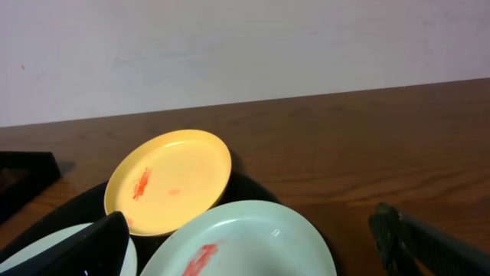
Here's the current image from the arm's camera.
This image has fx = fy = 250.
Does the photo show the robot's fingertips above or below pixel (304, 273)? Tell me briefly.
The robot's fingertips appear above pixel (304, 273) in the photo.
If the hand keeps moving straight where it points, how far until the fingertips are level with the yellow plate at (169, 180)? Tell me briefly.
23.2 cm more.
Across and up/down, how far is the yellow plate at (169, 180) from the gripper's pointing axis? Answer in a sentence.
Move the gripper 10.9 cm to the left and 13.8 cm down.
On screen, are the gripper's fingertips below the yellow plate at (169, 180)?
Yes.
